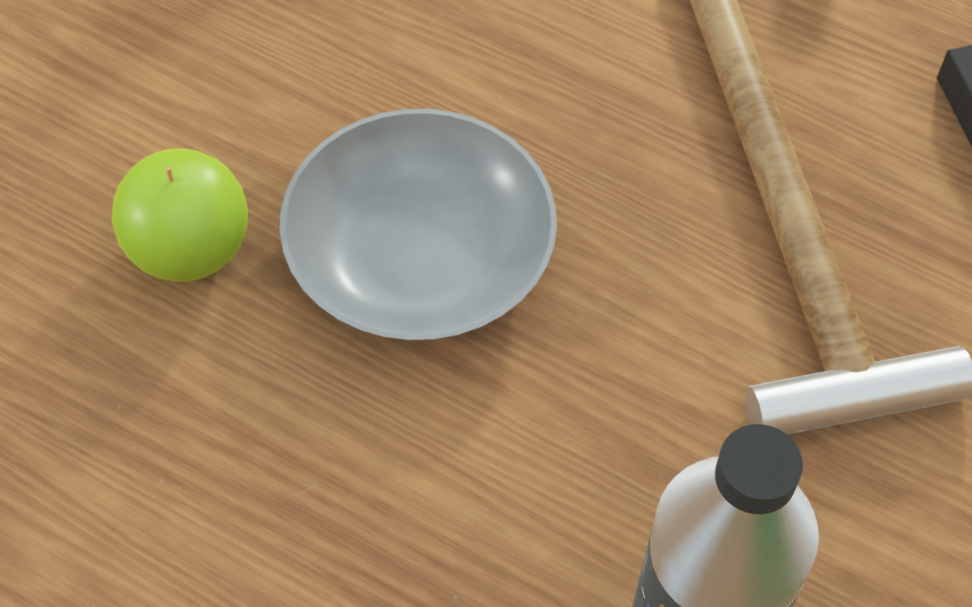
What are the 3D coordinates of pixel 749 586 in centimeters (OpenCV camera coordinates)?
(10.0, 10.7, 63.5)

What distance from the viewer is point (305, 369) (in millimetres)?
853

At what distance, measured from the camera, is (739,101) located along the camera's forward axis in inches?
36.12

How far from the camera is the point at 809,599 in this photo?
79.3 cm

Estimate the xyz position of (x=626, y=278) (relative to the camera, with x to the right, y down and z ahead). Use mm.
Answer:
(74, -13, 883)

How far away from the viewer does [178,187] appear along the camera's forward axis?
0.833m

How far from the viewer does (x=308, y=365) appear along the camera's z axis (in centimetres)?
85.4

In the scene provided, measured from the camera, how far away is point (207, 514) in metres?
0.812

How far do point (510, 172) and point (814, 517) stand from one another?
0.997 feet

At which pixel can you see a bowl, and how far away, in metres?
[418,224], 0.894 metres

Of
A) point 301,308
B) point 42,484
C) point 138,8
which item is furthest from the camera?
point 138,8

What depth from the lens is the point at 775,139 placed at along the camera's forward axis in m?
0.899

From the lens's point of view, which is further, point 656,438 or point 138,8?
point 138,8

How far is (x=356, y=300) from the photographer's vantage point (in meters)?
0.865

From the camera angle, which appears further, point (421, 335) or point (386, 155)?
point (386, 155)

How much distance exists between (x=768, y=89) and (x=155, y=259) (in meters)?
0.344

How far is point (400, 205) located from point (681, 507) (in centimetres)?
31.3

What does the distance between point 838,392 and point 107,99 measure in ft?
1.418
